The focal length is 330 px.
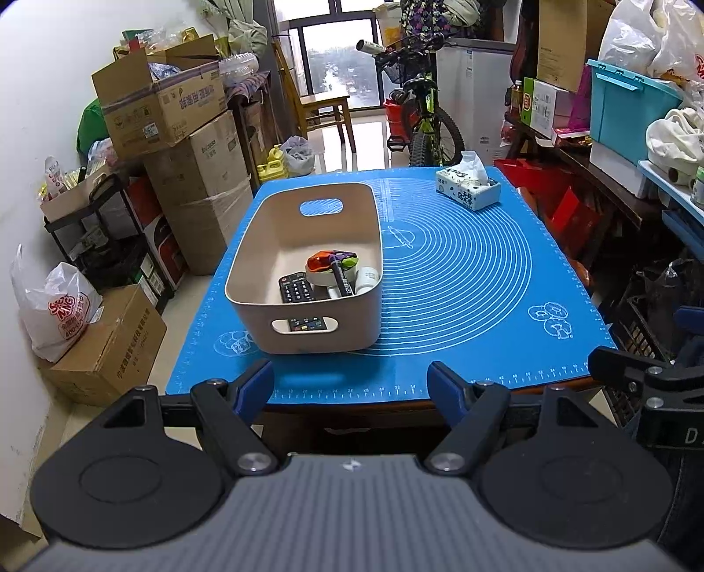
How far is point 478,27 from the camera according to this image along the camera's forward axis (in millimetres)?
1655

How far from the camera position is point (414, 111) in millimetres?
1742

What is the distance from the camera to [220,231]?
123.1cm

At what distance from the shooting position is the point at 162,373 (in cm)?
100.3

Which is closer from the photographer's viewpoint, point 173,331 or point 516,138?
point 173,331

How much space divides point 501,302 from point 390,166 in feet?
5.95

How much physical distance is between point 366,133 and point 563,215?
2129 millimetres

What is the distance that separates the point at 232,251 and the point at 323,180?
0.35 meters

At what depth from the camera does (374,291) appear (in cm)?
37.2

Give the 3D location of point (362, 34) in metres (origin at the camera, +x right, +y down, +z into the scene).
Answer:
(0.103, -2.517, 2.566)

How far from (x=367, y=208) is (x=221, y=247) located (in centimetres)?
91.0

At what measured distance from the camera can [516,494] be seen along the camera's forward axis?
0.04 meters

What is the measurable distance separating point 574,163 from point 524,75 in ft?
1.97

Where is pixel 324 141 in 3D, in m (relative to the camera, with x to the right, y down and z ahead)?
(-0.236, -1.237, 2.577)

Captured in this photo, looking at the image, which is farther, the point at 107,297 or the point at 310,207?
the point at 107,297

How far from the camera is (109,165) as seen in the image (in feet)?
2.94

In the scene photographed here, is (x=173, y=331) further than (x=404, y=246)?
Yes

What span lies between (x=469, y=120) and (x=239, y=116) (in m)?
1.18

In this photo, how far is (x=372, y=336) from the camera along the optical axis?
43.2cm

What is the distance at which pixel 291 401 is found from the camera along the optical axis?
402mm

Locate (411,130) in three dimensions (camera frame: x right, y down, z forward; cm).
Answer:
(37.3, -99.1, 188.3)

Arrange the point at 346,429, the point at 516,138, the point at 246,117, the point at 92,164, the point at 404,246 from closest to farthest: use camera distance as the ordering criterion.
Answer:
1. the point at 346,429
2. the point at 404,246
3. the point at 92,164
4. the point at 516,138
5. the point at 246,117

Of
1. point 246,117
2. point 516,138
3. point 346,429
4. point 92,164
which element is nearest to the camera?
point 346,429
